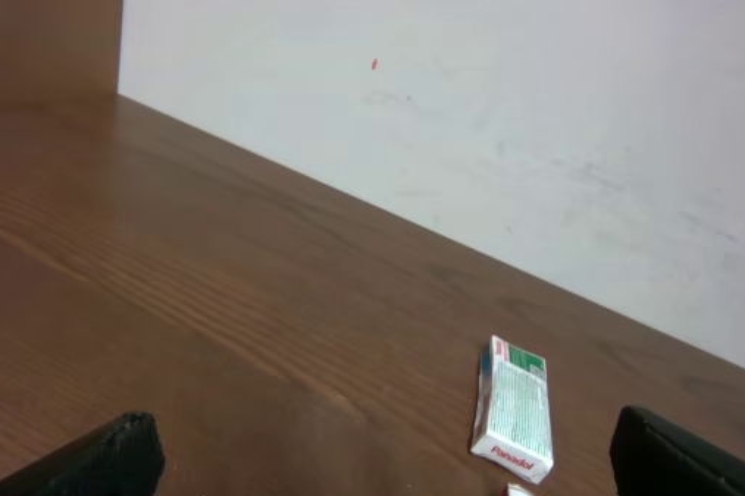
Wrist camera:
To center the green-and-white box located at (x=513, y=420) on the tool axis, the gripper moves 9.5cm to the right and 16.7cm down.
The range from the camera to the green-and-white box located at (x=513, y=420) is 32.7cm.
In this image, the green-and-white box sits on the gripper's right.
